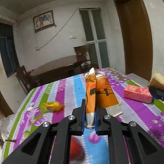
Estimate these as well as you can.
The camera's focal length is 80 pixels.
the point at x=88, y=104 depth (centimeters) = 9.5
closer: the point at x=111, y=50 or the point at x=110, y=121 = point at x=110, y=121
lens-to-point at x=127, y=86 distance (centimeters) = 31.4
depth of the point at x=64, y=102 (centimeters) = 38.5
